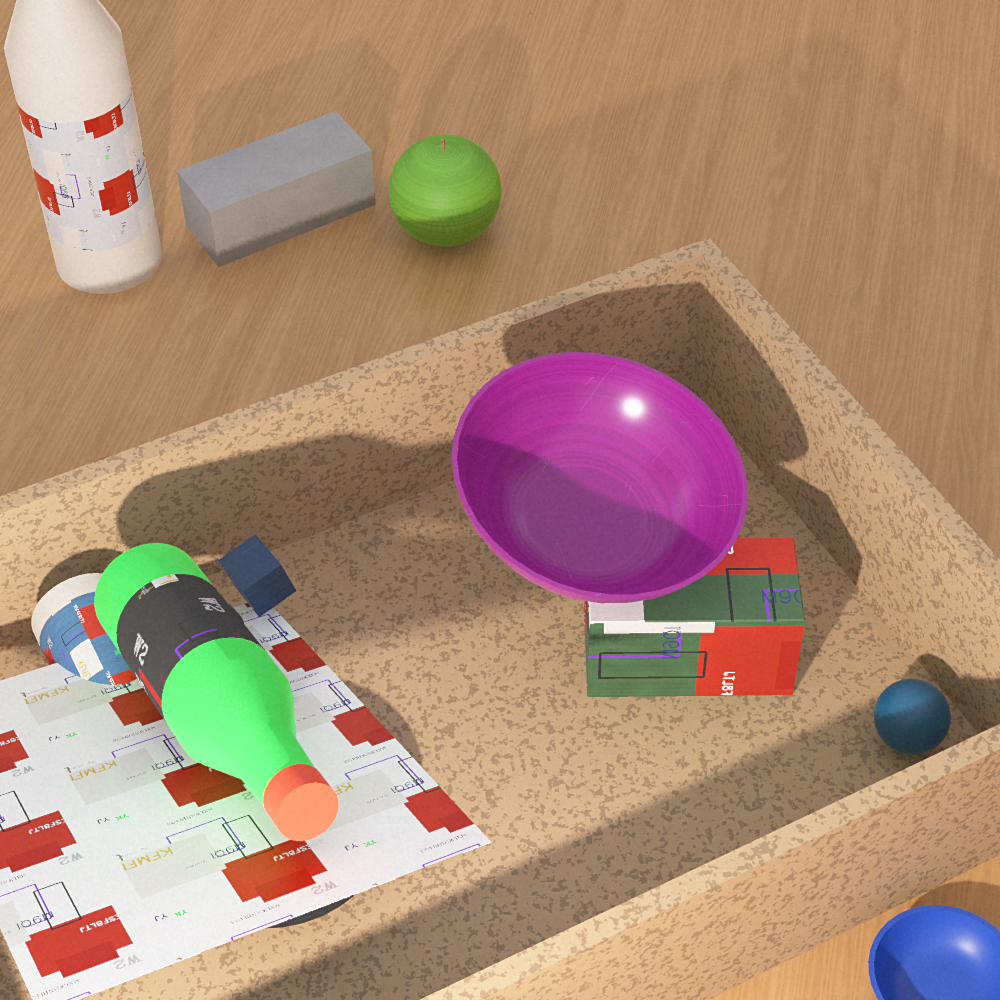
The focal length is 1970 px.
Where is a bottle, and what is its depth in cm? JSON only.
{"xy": [212, 682], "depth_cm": 93.6}
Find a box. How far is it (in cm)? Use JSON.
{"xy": [705, 631], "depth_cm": 110.4}
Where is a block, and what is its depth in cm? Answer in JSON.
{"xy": [257, 575], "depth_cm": 110.3}
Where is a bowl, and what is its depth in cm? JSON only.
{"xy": [599, 477], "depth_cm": 115.1}
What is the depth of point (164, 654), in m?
0.969
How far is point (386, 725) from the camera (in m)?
1.139
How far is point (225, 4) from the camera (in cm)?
162.5
